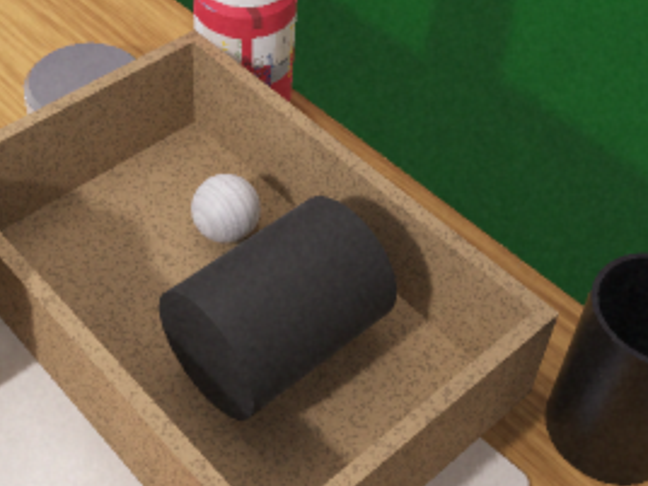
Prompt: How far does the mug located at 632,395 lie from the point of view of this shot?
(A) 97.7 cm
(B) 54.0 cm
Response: (B)

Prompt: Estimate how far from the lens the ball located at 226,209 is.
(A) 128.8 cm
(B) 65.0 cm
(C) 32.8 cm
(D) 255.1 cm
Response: (B)

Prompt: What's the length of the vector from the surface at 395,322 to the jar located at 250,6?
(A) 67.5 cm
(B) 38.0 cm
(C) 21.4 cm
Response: (C)

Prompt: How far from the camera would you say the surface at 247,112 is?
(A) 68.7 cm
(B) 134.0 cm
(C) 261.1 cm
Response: (A)

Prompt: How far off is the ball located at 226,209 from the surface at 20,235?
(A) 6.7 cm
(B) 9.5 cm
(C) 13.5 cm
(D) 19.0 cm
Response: (C)

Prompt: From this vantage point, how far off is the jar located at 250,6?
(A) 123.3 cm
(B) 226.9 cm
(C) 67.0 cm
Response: (C)

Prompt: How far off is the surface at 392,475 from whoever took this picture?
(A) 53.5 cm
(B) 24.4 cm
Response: (A)

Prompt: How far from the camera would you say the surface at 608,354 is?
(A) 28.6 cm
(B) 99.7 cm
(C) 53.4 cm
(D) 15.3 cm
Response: (C)

